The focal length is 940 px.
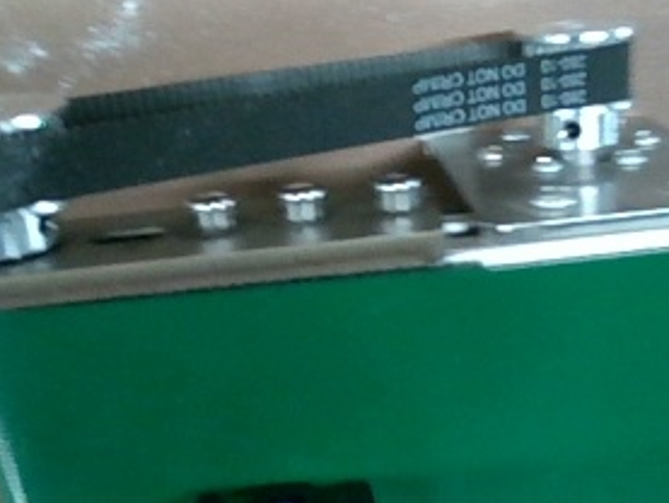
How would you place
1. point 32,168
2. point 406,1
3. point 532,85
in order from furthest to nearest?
point 406,1
point 532,85
point 32,168

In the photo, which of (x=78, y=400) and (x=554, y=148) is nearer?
(x=78, y=400)

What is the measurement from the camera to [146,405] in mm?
148

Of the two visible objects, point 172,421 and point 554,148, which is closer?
point 172,421

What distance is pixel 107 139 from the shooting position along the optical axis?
0.465ft

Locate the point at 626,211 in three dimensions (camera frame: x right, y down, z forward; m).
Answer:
(0.046, -0.006, 0.148)

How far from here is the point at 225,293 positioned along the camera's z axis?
142mm

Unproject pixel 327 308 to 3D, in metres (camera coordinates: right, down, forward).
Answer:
(-0.001, 0.009, 0.144)

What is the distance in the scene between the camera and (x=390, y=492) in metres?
0.16

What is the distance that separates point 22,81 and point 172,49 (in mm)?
32

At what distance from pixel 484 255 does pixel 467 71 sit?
0.116 ft

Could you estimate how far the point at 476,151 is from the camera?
17.8cm

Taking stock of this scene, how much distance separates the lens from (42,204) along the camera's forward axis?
14.1 cm

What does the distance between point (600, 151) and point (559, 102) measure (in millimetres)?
14

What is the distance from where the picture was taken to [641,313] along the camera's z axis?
0.15 m

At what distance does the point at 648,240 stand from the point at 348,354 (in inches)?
1.94

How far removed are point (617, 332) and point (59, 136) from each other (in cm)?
9.1

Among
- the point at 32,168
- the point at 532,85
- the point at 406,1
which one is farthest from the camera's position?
the point at 406,1

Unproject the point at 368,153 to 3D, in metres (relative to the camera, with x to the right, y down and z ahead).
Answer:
(0.007, -0.019, 0.189)

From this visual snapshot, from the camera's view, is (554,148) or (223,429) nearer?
(223,429)

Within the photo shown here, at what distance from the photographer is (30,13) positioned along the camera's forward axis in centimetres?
19.2

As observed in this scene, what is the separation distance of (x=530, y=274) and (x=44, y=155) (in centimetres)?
7.5

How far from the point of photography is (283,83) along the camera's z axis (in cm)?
15.2
